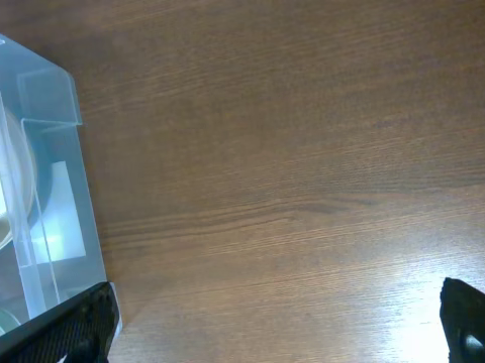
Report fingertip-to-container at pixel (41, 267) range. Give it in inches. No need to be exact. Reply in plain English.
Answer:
The container lies roughly 12 inches from the fingertips.
